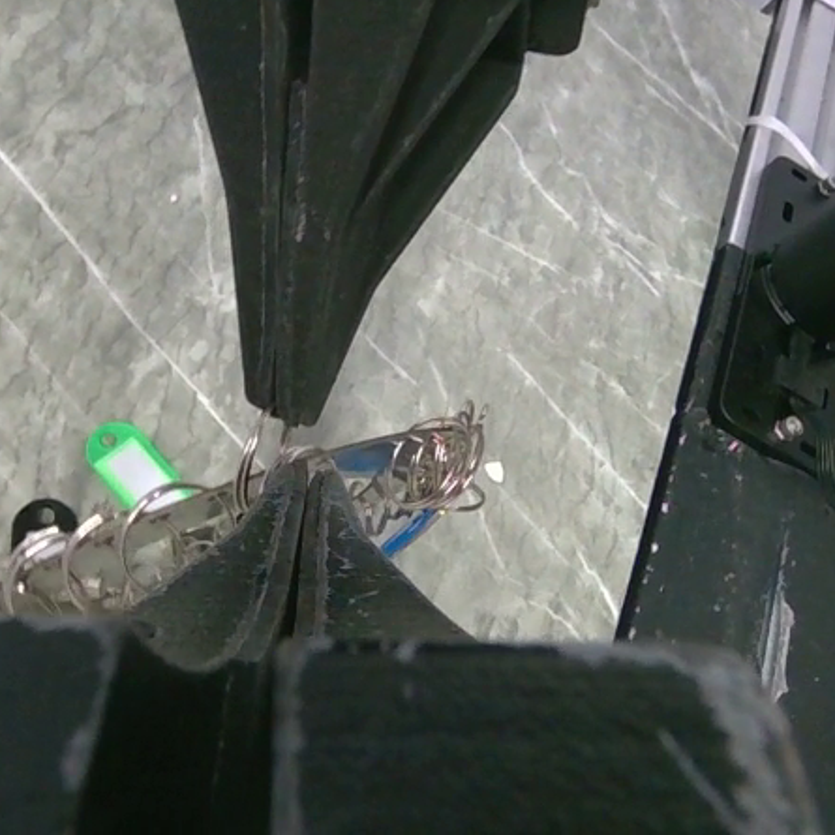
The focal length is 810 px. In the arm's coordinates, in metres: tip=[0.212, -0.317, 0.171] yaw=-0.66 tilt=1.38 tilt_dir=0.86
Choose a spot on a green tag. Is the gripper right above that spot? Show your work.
Green tag: pixel (122, 466)
Spot straight below the gripper: (199, 638)
Gap right in the image ≈ -0.034 m
Gap up in the image ≈ 0.057 m
Image right, in the arm's axes = (cos(yaw), sin(yaw)) = (cos(-0.66), sin(-0.66)) = (0.790, -0.613)
Image up, in the arm's axes = (-sin(yaw), cos(yaw)) = (0.613, 0.790)
Move = gap right × image right + gap up × image up = -0.034 × (0.790, -0.613) + 0.057 × (0.613, 0.790) = (0.008, 0.066) m
New position = tip + move = (0.212, -0.317) + (0.008, 0.066) = (0.220, -0.251) m
Distance to move = √(0.008² + 0.066²) = 0.066 m
Lined up (within 0.02 m)? 0.066 ≥ 0.02, so no
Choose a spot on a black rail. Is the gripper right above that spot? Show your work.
Black rail: pixel (753, 556)
Spot straight below the gripper: (199, 638)
Gap right in the image ≈ 0.245 m
Gap up in the image ≈ 0.051 m
Image right, in the arm's axes = (cos(yaw), sin(yaw)) = (cos(-0.66), sin(-0.66)) = (0.790, -0.613)
Image up, in the arm's axes = (-sin(yaw), cos(yaw)) = (0.613, 0.790)
Move = gap right × image right + gap up × image up = 0.245 × (0.790, -0.613) + 0.051 × (0.613, 0.790) = (0.225, -0.110) m
New position = tip + move = (0.212, -0.317) + (0.225, -0.110) = (0.437, -0.427) m
Distance to move = √(0.225² + (-0.110)²) = 0.250 m
Lined up (within 0.02 m)? 0.250 ≥ 0.02, so no
